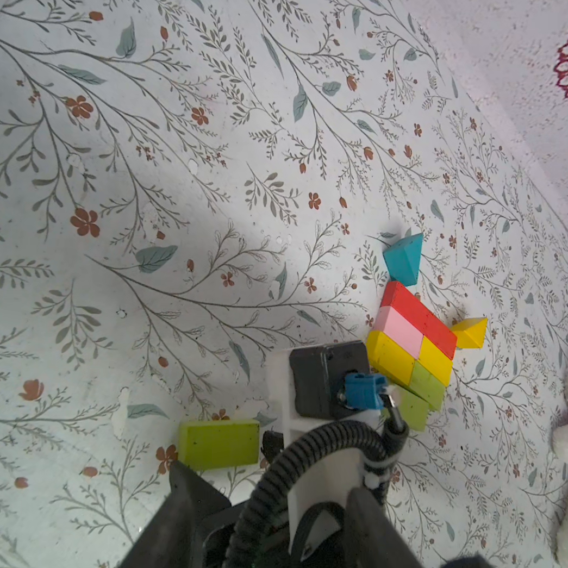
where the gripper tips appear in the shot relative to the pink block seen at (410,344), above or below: below
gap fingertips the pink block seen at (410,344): 325 millimetres
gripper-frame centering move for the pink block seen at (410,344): right: 144 millimetres / down: 125 millimetres
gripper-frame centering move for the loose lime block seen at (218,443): left: 40 millimetres / down: 116 millimetres
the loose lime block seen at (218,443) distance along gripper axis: 129 millimetres
